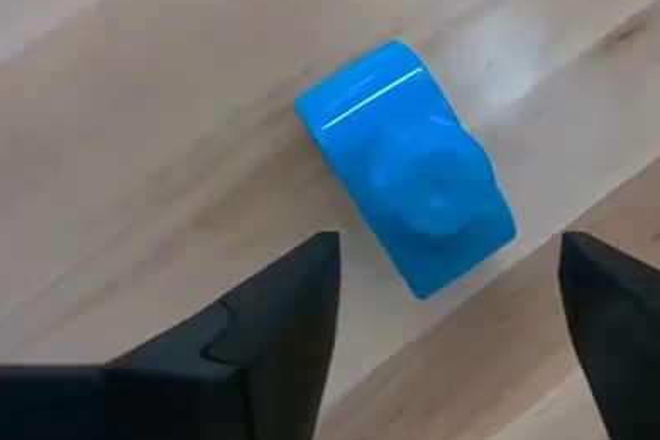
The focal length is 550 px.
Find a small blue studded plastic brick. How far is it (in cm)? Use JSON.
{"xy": [407, 168], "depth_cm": 12.4}
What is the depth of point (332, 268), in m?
0.094
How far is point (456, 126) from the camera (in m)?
0.131
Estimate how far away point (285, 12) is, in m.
0.158
